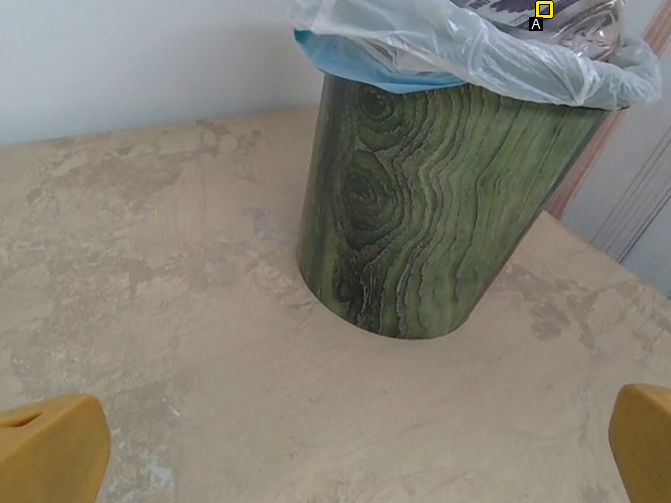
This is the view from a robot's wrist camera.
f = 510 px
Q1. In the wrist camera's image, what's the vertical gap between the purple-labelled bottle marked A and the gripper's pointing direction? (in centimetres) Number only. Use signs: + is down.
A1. -5.6

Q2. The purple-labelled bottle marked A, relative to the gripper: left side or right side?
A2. right

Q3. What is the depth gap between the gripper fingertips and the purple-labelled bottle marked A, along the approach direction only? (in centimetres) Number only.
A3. 27.7

